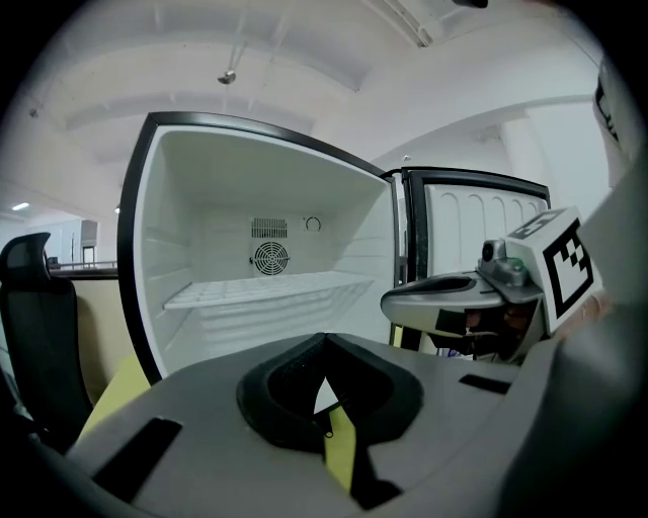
Q1. Is the surface at (320, 163) at a shallower depth than the surface at (373, 134)?
A1. yep

Q2. Estimate depth: the surface at (332, 284).
A2. about 26.8 centimeters

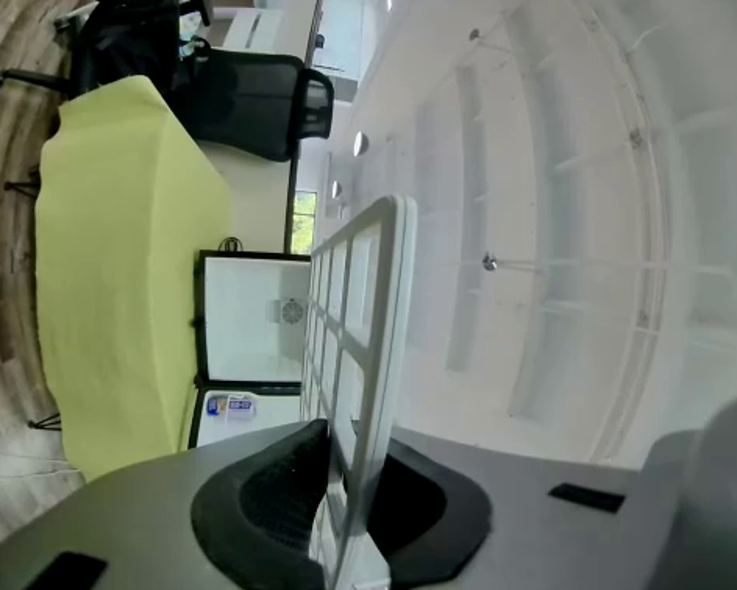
Q3. Is the small open fridge at (253, 317) at a shallower depth than the surface at (494, 186)?
A3. yep

Q4. Estimate depth: the surface at (514, 178).
A4. about 245.5 centimeters

